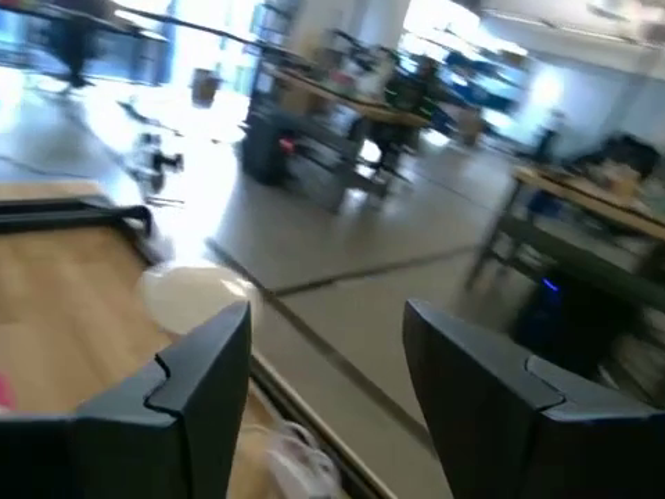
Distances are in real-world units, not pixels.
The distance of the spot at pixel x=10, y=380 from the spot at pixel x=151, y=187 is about 7.3 ft.
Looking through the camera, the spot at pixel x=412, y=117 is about 12.0 ft away.
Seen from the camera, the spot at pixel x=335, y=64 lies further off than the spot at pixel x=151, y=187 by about 4.3 ft.
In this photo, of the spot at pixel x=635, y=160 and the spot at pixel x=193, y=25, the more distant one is the spot at pixel x=193, y=25.
